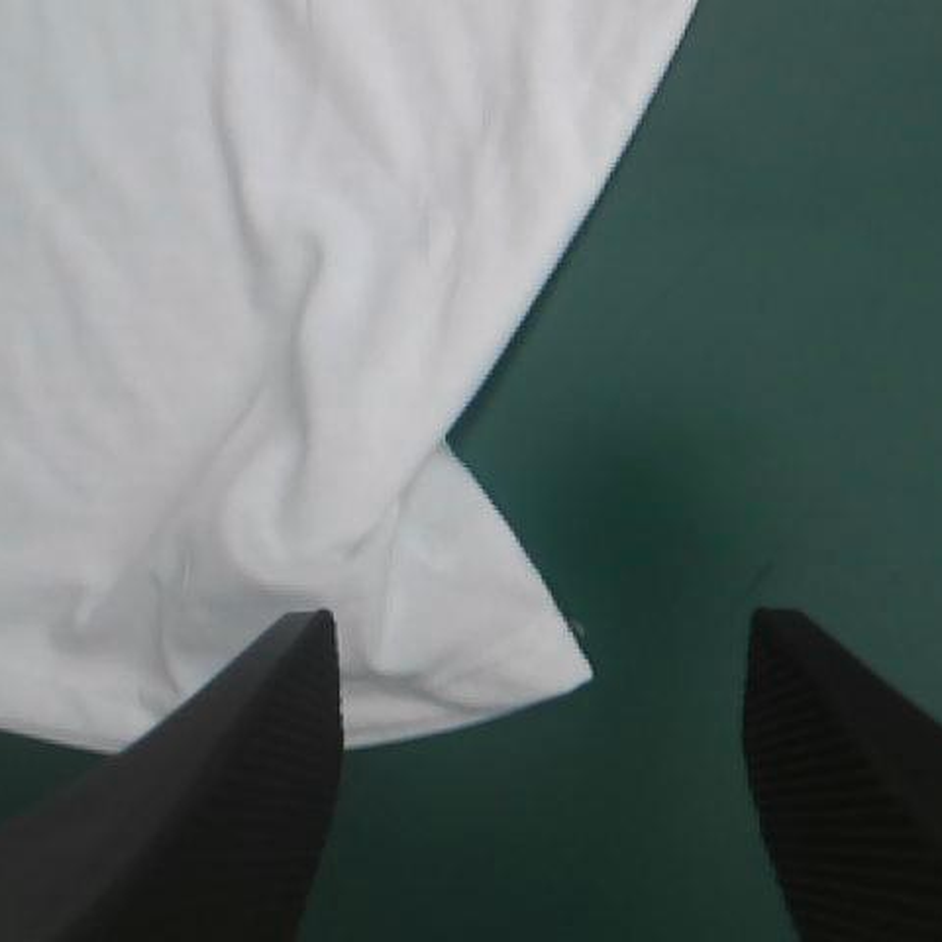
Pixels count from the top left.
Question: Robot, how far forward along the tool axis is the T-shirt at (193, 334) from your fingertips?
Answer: 18.3 cm

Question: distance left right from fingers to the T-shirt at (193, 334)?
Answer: left by 10.3 cm

